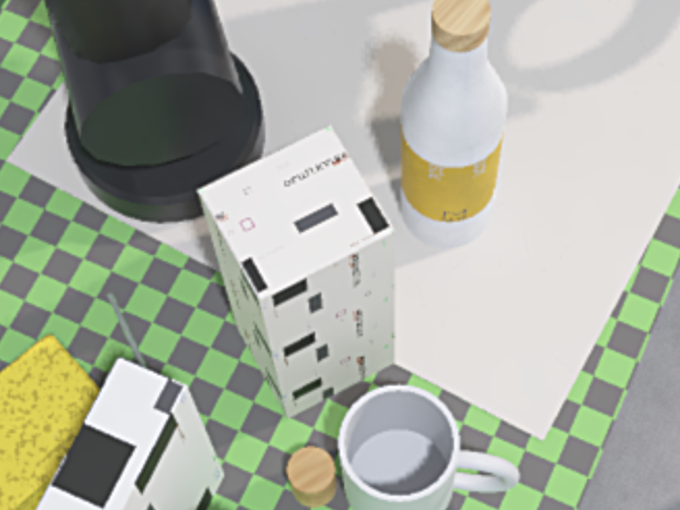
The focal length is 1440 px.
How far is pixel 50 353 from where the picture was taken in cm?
87.2

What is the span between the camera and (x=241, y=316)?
2.770 ft

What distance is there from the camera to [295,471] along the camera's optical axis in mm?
839

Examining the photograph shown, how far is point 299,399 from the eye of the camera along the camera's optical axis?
2.842 ft

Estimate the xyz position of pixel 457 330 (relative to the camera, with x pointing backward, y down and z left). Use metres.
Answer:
(-0.908, 0.048, -0.074)

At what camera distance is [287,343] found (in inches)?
30.54

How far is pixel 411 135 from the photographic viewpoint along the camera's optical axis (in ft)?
2.684

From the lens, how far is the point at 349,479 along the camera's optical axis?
0.801 meters

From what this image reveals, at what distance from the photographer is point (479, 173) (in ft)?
2.762

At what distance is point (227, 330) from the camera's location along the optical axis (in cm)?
91.5
